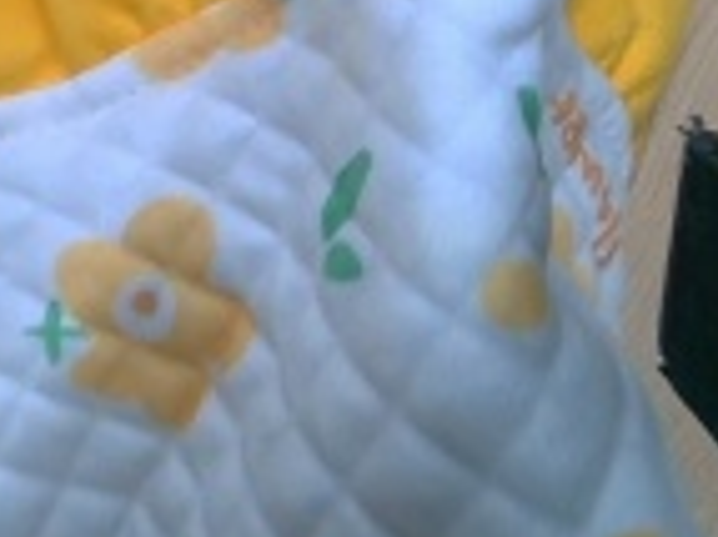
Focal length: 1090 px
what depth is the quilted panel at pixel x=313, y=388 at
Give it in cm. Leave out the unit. 12.0
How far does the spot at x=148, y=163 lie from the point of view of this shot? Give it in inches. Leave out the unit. 5.5
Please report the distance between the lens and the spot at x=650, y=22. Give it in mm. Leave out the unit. 160
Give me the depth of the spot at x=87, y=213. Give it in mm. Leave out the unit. 142
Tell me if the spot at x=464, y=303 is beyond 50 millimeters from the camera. yes
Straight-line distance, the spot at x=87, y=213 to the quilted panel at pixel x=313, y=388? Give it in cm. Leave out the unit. 4.3
